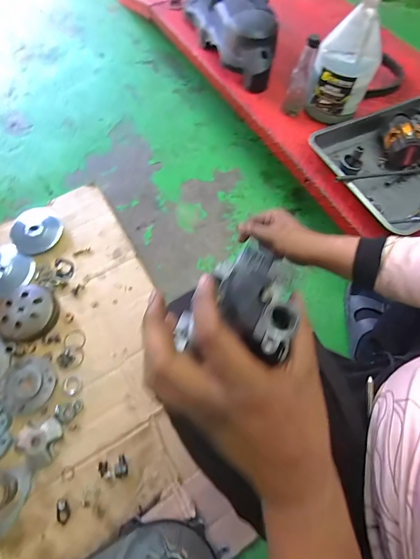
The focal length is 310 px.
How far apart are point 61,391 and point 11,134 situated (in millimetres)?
854

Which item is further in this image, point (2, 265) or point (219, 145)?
point (219, 145)

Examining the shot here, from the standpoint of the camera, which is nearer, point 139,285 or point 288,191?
point 139,285

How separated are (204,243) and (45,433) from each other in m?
0.556

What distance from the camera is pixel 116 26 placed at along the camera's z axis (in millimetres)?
1295

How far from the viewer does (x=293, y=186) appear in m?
0.924

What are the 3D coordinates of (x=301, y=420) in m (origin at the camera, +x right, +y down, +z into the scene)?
(0.059, 0.090, 0.207)

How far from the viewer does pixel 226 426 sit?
205mm

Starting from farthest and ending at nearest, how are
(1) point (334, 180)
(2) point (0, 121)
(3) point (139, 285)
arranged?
(2) point (0, 121), (3) point (139, 285), (1) point (334, 180)

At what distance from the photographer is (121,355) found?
0.717 metres

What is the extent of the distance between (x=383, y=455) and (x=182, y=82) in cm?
119.5

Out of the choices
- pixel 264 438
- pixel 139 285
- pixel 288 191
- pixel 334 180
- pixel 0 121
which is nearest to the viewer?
pixel 264 438

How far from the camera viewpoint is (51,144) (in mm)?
1005

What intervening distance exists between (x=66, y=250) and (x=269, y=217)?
59.0 cm

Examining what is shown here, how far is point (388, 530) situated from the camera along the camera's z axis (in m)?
0.272

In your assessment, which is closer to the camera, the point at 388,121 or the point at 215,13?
the point at 388,121

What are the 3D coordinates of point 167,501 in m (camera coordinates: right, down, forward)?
(-0.076, 0.406, 0.611)

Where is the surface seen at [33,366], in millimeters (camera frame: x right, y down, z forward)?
(-376, 182, 697)

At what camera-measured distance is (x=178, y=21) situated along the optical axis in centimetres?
101.8

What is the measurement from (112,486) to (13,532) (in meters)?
0.178

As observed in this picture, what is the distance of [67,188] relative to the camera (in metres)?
0.946

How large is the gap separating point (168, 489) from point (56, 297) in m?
0.481

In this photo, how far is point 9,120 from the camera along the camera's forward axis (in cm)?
107.1
